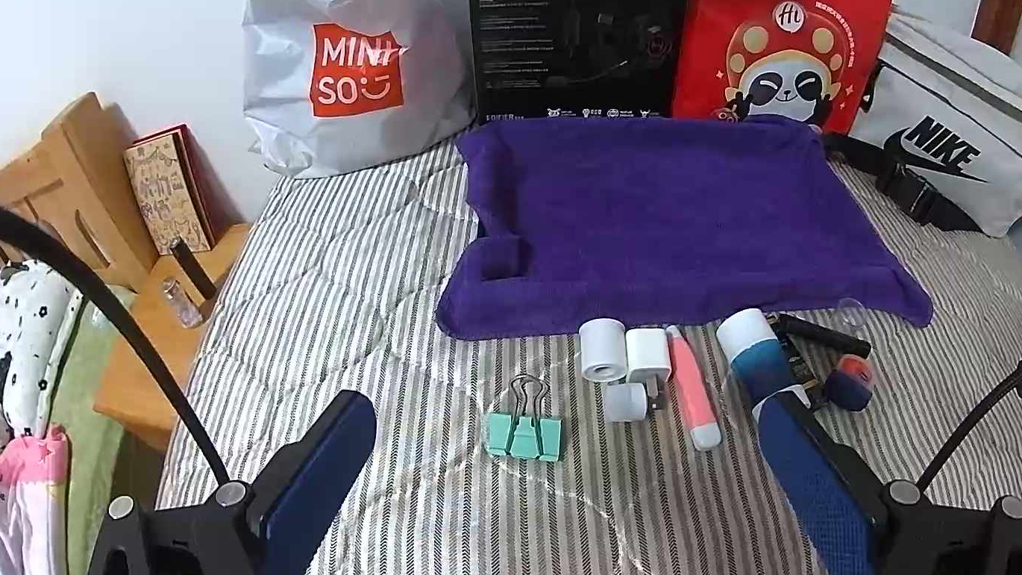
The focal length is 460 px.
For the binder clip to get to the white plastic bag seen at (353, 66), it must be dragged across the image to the left.
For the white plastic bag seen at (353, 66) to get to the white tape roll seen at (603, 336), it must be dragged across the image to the right.
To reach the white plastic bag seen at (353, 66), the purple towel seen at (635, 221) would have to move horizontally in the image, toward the left.
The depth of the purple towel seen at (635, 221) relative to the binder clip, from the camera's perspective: farther.
